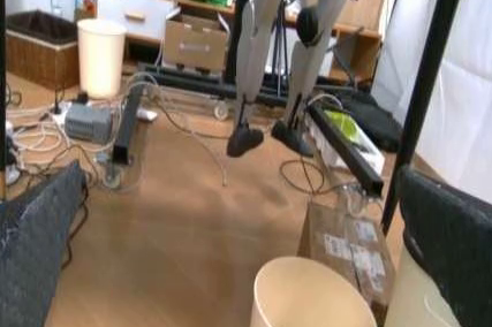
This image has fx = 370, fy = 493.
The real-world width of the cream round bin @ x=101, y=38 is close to 21 centimeters.
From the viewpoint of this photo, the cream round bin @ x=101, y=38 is 182 centimeters away.
